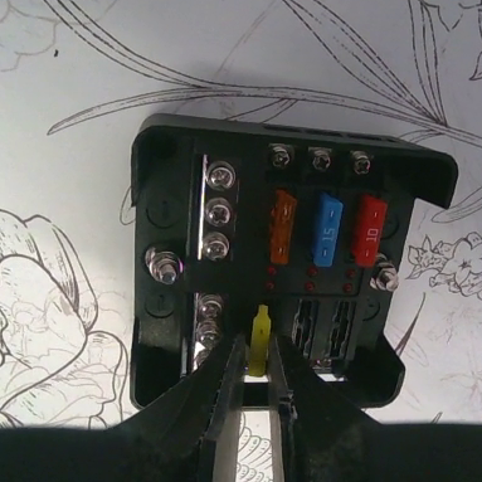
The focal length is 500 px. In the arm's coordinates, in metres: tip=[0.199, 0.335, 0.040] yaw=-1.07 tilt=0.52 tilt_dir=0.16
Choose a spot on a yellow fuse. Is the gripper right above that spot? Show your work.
Yellow fuse: pixel (261, 334)
Spot straight below the gripper: (243, 343)
Gap right in the image ≈ 0.005 m
Gap up in the image ≈ 0.002 m
Image right, in the arm's axes = (cos(yaw), sin(yaw)) = (cos(-1.07), sin(-1.07)) = (0.480, -0.877)
Image up, in the arm's axes = (-sin(yaw), cos(yaw)) = (0.877, 0.480)
Move = gap right * image right + gap up * image up = 0.005 * (0.480, -0.877) + 0.002 * (0.877, 0.480) = (0.004, -0.003) m
New position = tip + move = (0.199, 0.335) + (0.004, -0.003) = (0.203, 0.332) m
Distance to move = sqrt(0.004^2 + (-0.003)^2) = 0.005 m
Lined up (within 0.02 m)? 0.005 < 0.02, so yes
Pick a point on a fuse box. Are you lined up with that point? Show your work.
Fuse box: pixel (272, 227)
Spot straight below the gripper: (243, 343)
Gap right in the image ≈ 0.009 m
Gap up in the image ≈ 0.035 m
Image right, in the arm's axes = (cos(yaw), sin(yaw)) = (cos(-1.07), sin(-1.07)) = (0.480, -0.877)
Image up, in the arm's axes = (-sin(yaw), cos(yaw)) = (0.877, 0.480)
Move = gap right * image right + gap up * image up = 0.009 * (0.480, -0.877) + 0.035 * (0.877, 0.480) = (0.035, 0.009) m
New position = tip + move = (0.199, 0.335) + (0.035, 0.009) = (0.234, 0.344) m
Distance to move = sqrt(0.035^2 + 0.009^2) = 0.036 m
Lined up (within 0.02 m)? 0.036 >= 0.02, so no
